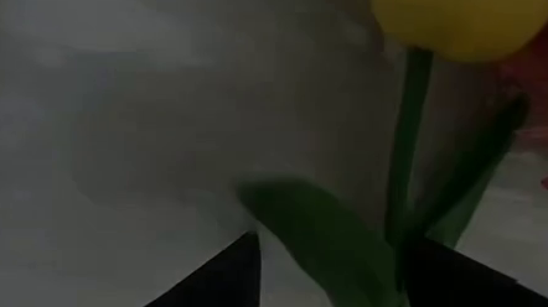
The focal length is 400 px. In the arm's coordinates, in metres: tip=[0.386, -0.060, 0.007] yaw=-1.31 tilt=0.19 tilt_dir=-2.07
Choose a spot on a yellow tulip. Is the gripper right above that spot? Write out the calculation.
Yellow tulip: pixel (475, 3)
Spot straight below the gripper: (330, 236)
Error right in the picture ≈ 0.019 m
Error up in the picture ≈ 0.062 m
Picture right, in the arm's axes = (cos(yaw), sin(yaw)) = (cos(-1.31), sin(-1.31)) = (0.258, -0.966)
Picture up, in the arm's axes = (-sin(yaw), cos(yaw)) = (0.966, 0.258)
Move = error right × picture right + error up × picture up = 0.019 × (0.258, -0.966) + 0.062 × (0.966, 0.258) = (0.065, -0.002) m
Target = tip + move = (0.386, -0.060) + (0.065, -0.002) = (0.451, -0.062) m
Distance to move = √(0.065² + (-0.002)²) = 0.065 m
Lined up (within 0.02 m)? 0.065 ≥ 0.02, so no
